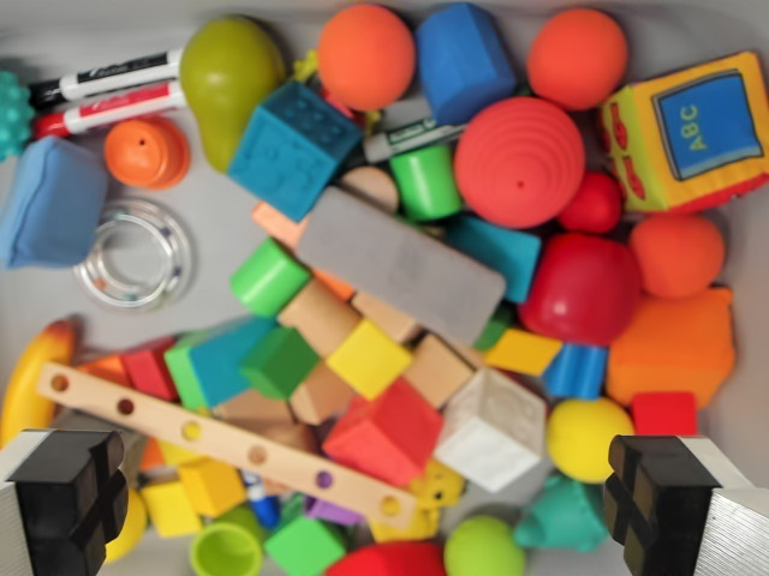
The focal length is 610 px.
1. how far is it the white embossed cube at pixel (490, 430) to the grey rectangular foam block at pixel (403, 264)
Answer in millimeters. Use a full sentence.
The estimated distance from the grey rectangular foam block at pixel (403, 264) to the white embossed cube at pixel (490, 430) is 129 millimetres.
2. Does the large red ridged dome at pixel (519, 162) stretch wider than 40 millimetres? (Y/N)
Y.
3. Estimate the true distance between the yellow banana at pixel (30, 384) and the grey bin at pixel (216, 234). Answer in millimeters. Use a full sentence.
The grey bin at pixel (216, 234) lies at a distance from the yellow banana at pixel (30, 384) of about 170 millimetres.
4. Can I get the width of the grey rectangular foam block at pixel (403, 264)? Answer in millimeters. Use a full sentence.
A gripper closing on the grey rectangular foam block at pixel (403, 264) needs an opening of about 51 millimetres.
5. I'd like the real length of the grey rectangular foam block at pixel (403, 264), please. Answer in millimeters. Use a full sentence.
At its longest, the grey rectangular foam block at pixel (403, 264) measures roughly 130 millimetres.
6. How much is the width of the yellow cube at pixel (369, 358)? Answer in millimeters. Use a full sentence.
Edge to edge, the yellow cube at pixel (369, 358) spans 45 millimetres.
